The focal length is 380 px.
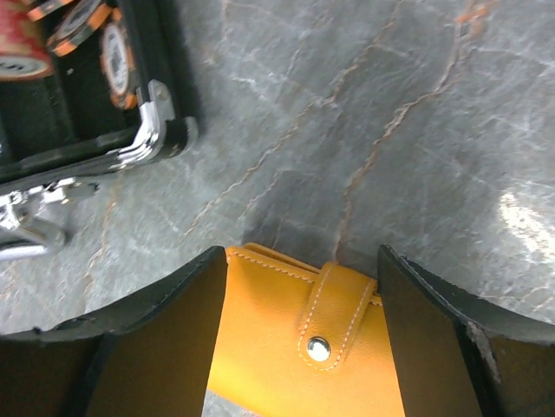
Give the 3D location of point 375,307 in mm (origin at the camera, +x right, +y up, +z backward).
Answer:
(37, -37, -140)

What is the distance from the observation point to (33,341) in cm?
4.6

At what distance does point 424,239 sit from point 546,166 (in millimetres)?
49

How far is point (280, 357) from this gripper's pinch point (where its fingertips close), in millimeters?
43

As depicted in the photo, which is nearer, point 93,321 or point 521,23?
point 93,321

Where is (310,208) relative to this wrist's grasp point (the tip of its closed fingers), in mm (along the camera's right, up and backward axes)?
(4, 18, -10)

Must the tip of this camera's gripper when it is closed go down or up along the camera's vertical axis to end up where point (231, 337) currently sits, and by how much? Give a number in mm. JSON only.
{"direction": "down", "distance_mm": 36}

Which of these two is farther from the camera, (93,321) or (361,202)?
(361,202)

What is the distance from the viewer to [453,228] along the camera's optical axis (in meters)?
0.14

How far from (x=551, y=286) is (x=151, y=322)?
0.440ft

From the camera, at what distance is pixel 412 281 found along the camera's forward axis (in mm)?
100

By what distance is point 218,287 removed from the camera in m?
0.13

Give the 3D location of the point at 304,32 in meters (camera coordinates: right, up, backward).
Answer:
(0.011, 0.069, -0.148)

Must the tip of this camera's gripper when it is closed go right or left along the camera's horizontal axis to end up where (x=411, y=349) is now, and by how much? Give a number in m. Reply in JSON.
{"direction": "right", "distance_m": 0.027}

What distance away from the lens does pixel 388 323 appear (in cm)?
12.8

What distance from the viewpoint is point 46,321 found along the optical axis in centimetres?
23.8

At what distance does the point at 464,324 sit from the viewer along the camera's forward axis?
7.0 cm

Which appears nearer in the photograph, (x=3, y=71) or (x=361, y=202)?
(x=361, y=202)

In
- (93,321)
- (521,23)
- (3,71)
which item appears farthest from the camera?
(3,71)

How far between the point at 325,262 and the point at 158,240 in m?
0.09

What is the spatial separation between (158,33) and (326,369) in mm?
145

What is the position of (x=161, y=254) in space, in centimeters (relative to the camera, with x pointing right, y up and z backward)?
(-5.8, -2.3, -19.4)

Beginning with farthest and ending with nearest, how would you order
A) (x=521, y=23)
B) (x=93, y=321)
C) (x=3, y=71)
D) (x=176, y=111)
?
(x=3, y=71) → (x=176, y=111) → (x=521, y=23) → (x=93, y=321)

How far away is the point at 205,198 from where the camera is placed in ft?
0.58

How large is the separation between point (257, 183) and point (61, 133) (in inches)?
4.03

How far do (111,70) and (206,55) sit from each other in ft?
0.13

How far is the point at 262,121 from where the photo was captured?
0.16 meters
